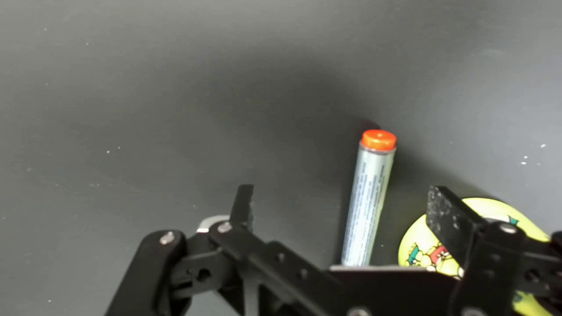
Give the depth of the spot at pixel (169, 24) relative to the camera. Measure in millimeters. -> roughly 162 mm
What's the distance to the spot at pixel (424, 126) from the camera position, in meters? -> roughly 0.180 m
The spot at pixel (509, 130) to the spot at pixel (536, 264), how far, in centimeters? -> roughly 9.4 cm
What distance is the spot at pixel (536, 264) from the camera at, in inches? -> roughly 4.4 in
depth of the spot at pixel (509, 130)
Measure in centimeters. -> roughly 17.9 cm
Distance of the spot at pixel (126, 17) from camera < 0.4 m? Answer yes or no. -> yes
